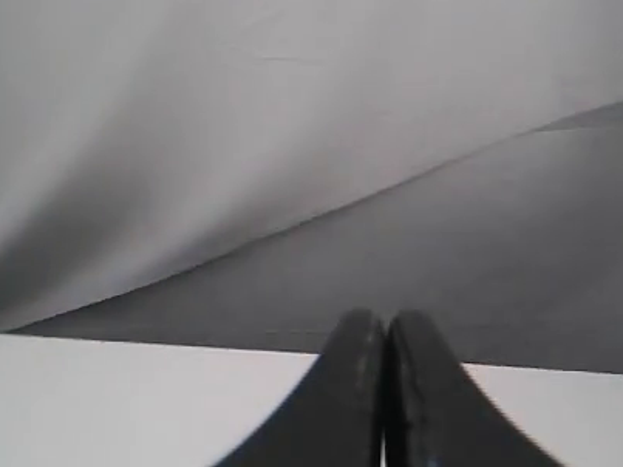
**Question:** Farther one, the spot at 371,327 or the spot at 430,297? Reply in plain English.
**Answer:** It's the spot at 430,297.

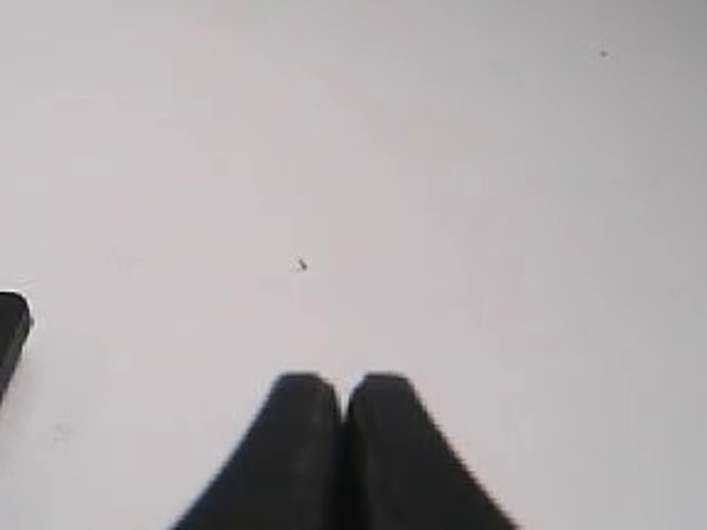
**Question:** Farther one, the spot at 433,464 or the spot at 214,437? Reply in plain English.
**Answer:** It's the spot at 214,437.

